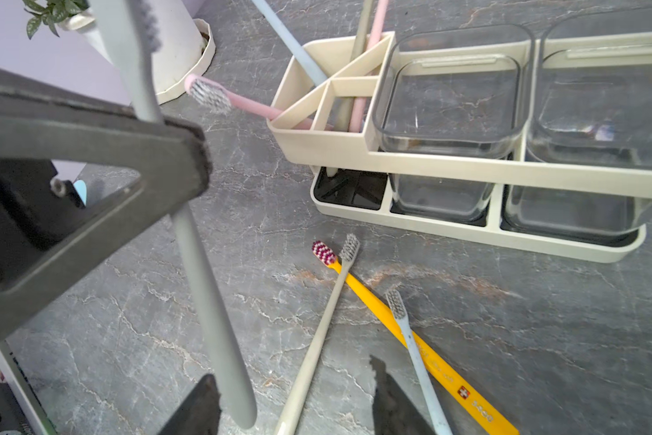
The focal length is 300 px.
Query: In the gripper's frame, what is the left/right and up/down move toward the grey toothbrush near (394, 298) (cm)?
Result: The in-plane displacement from the gripper axis to the grey toothbrush near (394, 298) amounts to 7.5 cm to the right and 6.2 cm down.
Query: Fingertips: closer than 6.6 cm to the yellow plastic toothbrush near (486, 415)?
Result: Nope
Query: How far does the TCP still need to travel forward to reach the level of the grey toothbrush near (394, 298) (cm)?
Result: It's 11.8 cm.
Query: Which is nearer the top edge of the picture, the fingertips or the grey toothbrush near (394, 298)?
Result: The grey toothbrush near (394, 298) is nearer the top of the picture than the fingertips.
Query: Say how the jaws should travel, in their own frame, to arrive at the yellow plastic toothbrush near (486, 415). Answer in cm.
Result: Go 11.7 cm to the right, 9.3 cm down and 5.4 cm forward.
